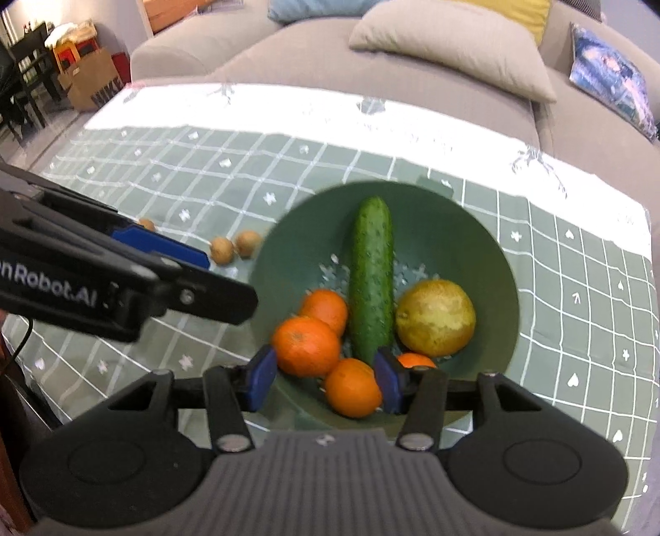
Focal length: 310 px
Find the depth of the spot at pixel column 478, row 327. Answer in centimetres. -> 22.2cm
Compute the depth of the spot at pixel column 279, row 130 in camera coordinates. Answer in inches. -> 16.5in
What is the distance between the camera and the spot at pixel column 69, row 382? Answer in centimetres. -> 23.7cm
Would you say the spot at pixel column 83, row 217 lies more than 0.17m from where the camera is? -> no
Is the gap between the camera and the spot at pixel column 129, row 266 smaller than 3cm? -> no
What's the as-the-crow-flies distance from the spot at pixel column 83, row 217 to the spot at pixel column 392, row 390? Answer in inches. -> 6.0in
